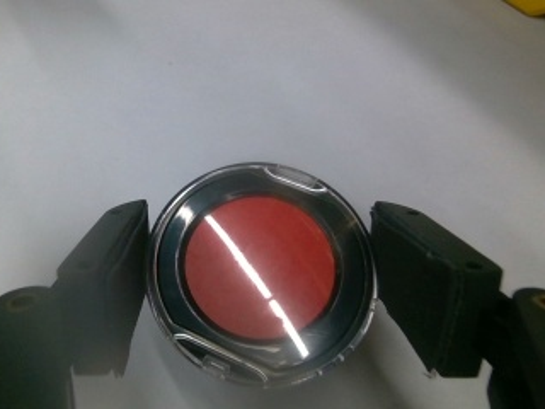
Input: Determine the physical width of the round red-lidded tin. Use cm.
Output: About 5.0cm.
Input: What's the depth of the round red-lidded tin in this frame? Use cm.
Output: About 8.1cm.
